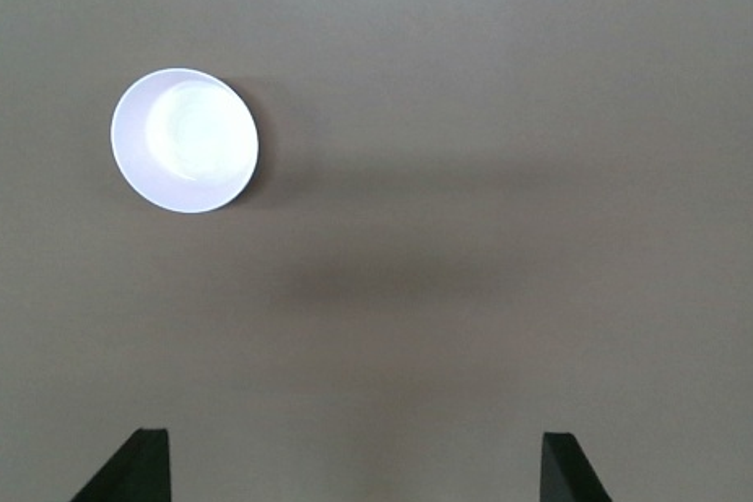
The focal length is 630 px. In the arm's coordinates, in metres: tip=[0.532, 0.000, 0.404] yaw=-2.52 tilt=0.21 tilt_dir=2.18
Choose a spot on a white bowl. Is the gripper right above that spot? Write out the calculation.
White bowl: pixel (186, 142)
Spot straight below the gripper: (387, 141)
Offset right in the picture ≈ -0.178 m
Offset up in the picture ≈ 0.003 m
Picture right, in the arm's axes = (cos(yaw), sin(yaw)) = (cos(-2.52), sin(-2.52)) = (-0.813, -0.582)
Picture up, in the arm's axes = (-sin(yaw), cos(yaw)) = (0.582, -0.813)
Move = offset right × picture right + offset up × picture up = -0.178 × (-0.813, -0.582) + 0.003 × (0.582, -0.813) = (0.146, 0.101) m
Target = tip + move = (0.532, 0.000) + (0.146, 0.101) = (0.678, 0.101) m
Distance to move = √(0.146² + 0.101²) = 0.178 m
Lined up (within 0.02 m)? 0.178 ≥ 0.02, so no
